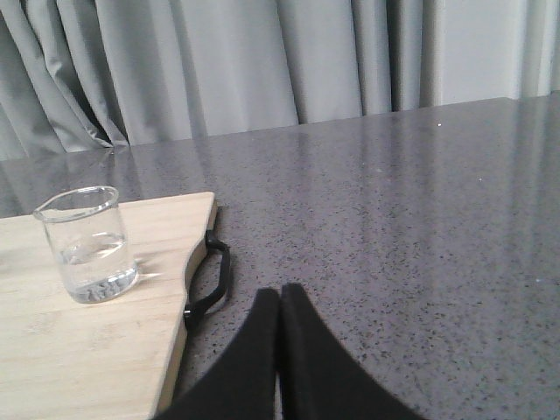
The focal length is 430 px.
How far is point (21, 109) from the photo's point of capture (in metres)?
0.707

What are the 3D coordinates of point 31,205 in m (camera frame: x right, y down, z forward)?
(-0.298, 0.005, 0.513)

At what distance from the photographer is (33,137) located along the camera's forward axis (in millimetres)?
728

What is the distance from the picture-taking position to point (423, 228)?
1.127ft

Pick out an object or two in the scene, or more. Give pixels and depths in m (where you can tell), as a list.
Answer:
- black loop handle [211, 281]: 0.310 m
- beaker [87, 255]

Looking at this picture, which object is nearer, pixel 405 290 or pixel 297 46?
pixel 405 290

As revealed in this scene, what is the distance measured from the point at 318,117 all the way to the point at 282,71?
0.101m

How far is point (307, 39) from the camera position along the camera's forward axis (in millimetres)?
698

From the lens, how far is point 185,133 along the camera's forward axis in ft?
2.473

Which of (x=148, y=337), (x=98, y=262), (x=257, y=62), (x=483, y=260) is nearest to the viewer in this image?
(x=148, y=337)

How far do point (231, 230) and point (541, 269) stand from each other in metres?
0.238

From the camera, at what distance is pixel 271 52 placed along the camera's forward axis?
0.693 metres

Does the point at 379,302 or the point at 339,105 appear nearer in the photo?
the point at 379,302

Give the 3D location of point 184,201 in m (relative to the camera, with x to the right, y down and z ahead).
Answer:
(-0.095, 0.001, 0.410)

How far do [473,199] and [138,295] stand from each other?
288 millimetres

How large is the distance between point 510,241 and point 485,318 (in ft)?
0.311

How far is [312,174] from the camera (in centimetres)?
49.6

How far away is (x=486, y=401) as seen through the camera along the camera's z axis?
7.59 inches
